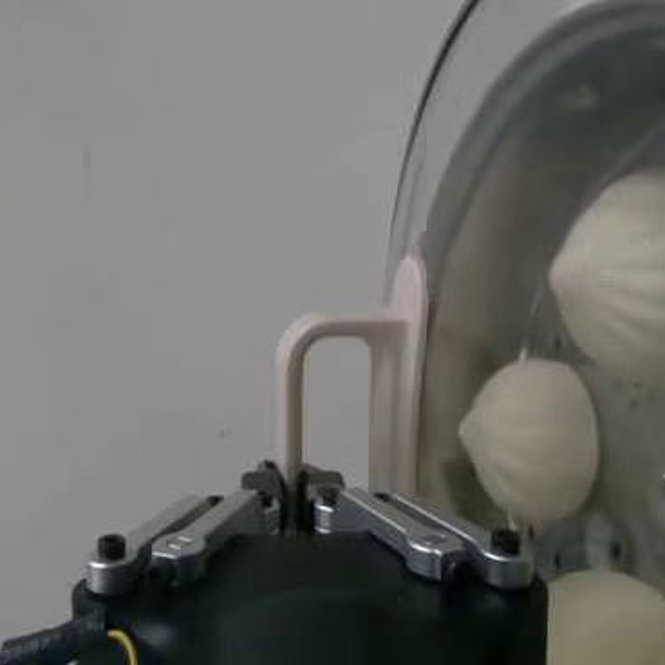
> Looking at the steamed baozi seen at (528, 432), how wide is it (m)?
Around 0.060 m across.
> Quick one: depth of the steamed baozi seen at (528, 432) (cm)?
Depth: 28.1 cm.
